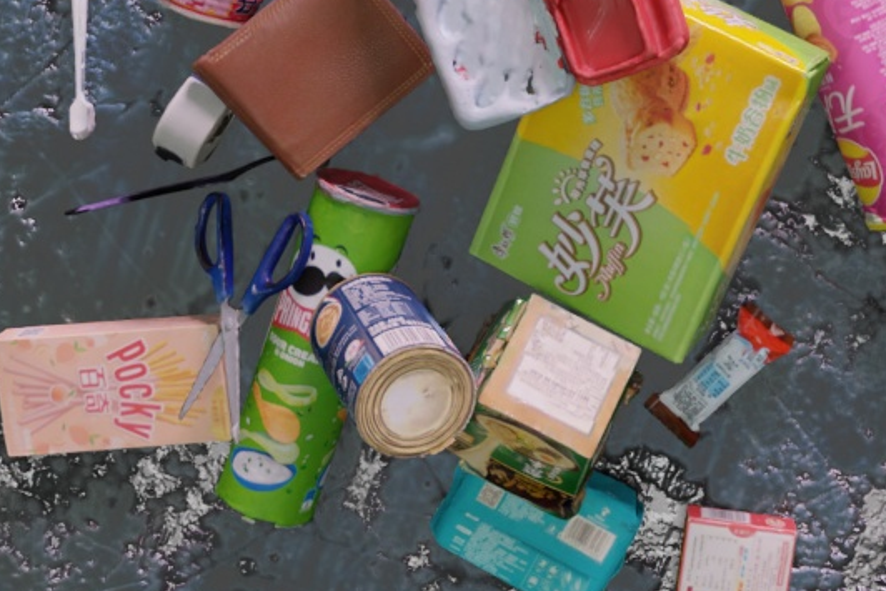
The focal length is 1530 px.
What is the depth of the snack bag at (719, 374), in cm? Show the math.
Edge pixels: (771, 320), (666, 427)
Real span parallel to the image plane ≈ 10.1 cm
Apparent span = sqrt((771 - 666)^2 + (427 - 320)^2) = 150 px
Depth = focal length * real span / apparent span = 1530 * 10.1 / 150 = 103.0 cm
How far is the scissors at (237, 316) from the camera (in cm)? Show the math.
Edge pixels: (287, 216), (235, 441)
Real span parallel to the image plane ≈ 15.0 cm
Apparent span = sqrt((287 - 235)^2 + (441 - 216)^2) = 231 px
Depth = focal length * real span / apparent span = 1530 * 15.0 / 231 = 99.4 cm
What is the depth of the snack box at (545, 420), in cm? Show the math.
Edge pixels: (574, 313), (501, 487)
Real span parallel to the image plane ≈ 12.0 cm
Apparent span = sqrt((574 - 501)^2 + (487 - 313)^2) = 189 px
Depth = focal length * real span / apparent span = 1530 * 12.0 / 189 = 97.1 cm
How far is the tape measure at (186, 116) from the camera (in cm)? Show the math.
Edge pixels: (205, 84), (163, 159)
Real span parallel to the image plane ≈ 5.6 cm
Apparent span = sqrt((205 - 163)^2 + (159 - 84)^2) = 86 px
Depth = focal length * real span / apparent span = 1530 * 5.6 / 86 = 99.6 cm
